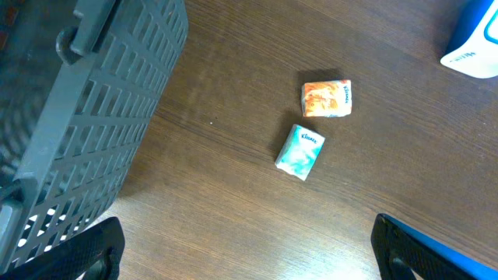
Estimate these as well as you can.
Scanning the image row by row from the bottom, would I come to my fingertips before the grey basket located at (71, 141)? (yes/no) Yes
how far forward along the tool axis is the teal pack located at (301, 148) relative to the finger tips Approx. 0.276 m
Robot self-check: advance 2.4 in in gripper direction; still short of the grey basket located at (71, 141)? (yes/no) Yes
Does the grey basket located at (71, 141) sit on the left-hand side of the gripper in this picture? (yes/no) Yes
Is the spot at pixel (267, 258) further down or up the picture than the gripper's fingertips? Down
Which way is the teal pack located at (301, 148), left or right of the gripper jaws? Right
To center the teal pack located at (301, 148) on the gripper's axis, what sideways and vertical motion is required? 0.080 m to the right; 0.112 m down
